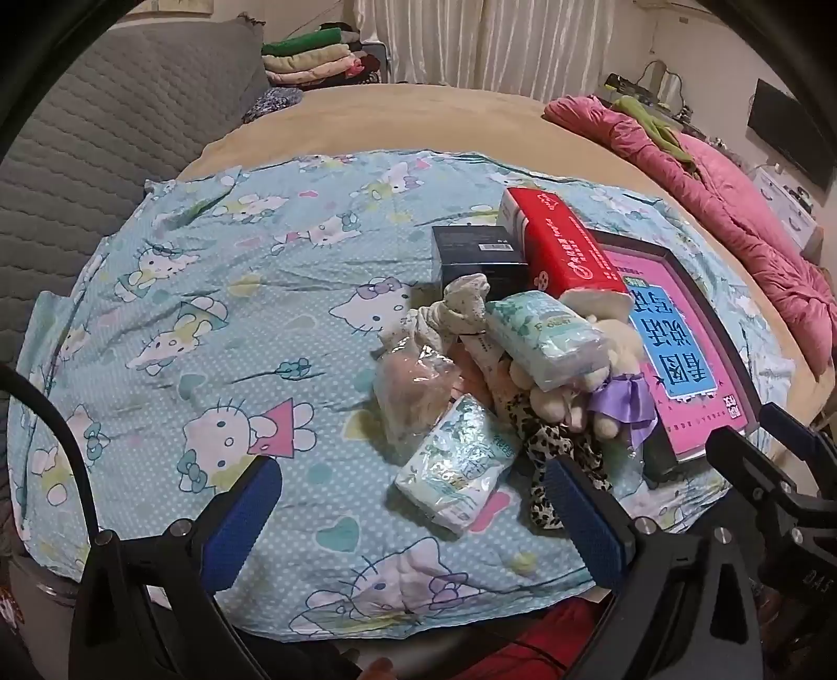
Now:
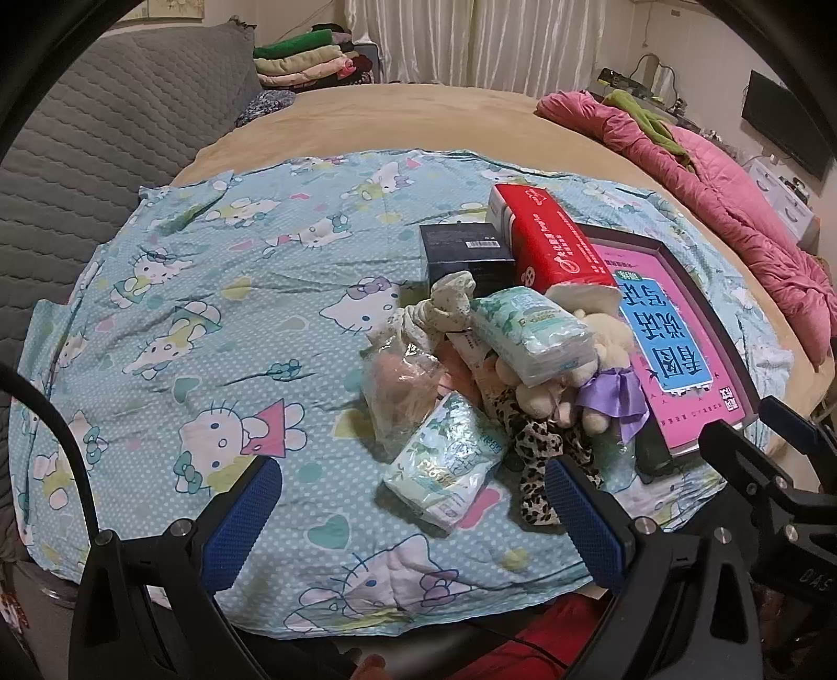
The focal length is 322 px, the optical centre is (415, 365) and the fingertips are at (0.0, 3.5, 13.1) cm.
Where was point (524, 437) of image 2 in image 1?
[537, 441]
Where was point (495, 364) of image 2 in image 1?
[509, 368]
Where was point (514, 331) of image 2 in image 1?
[531, 336]
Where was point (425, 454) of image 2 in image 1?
[438, 457]
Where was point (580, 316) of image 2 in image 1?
[593, 322]
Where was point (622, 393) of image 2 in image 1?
[633, 399]
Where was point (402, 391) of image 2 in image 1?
[417, 393]
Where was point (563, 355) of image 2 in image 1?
[578, 361]
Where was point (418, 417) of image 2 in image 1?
[431, 419]
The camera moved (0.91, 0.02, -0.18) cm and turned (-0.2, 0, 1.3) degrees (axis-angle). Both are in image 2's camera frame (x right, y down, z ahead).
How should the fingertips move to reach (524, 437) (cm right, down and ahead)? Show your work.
Match in image 1: (537, 441)
Lens distortion: too large to triangulate
Estimated depth ≈ 18.4 cm
Right of the camera ≈ 6.6 cm
Down from the camera ≈ 4.3 cm
Offset = (right, down, depth) - fingertips = (6.6, 4.3, 18.4) - (0.0, 3.5, 13.1) = (6.6, 0.8, 5.3) cm
Between the fingers? no
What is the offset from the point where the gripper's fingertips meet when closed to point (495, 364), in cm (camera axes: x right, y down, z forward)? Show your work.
Match in image 1: (509, 368)
Lens distortion: too large to triangulate
Estimated depth ≈ 21.5 cm
Right of the camera = (x - centre x) × depth / focal length = (495 - 415) × 21.5 / 322 = 5.3 cm
Down from the camera = (y - centre y) × depth / focal length = (364 - 365) × 21.5 / 322 = -0.1 cm
Offset = (right, down, depth) - fingertips = (5.3, -0.1, 21.5) - (0.0, 3.5, 13.1) = (5.3, -3.6, 8.4) cm
Between the fingers? no
